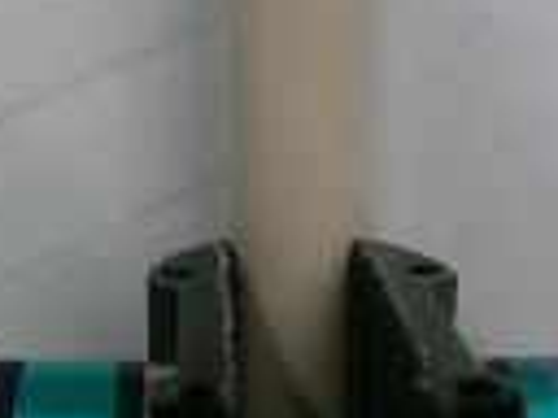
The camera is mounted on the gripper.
The estimated depth of the handle at x=289, y=97 from the camera is 9.7 centimeters.
Relative to point x=302, y=350, point x=93, y=219 is further back by 2.3 centimeters.
As for point x=307, y=150 and point x=390, y=80, the farther away is point x=390, y=80.
The distance between the lens and point x=464, y=111 is 12.2 centimeters.
The camera's distance to point x=19, y=341 comes out to 10.9 centimeters.
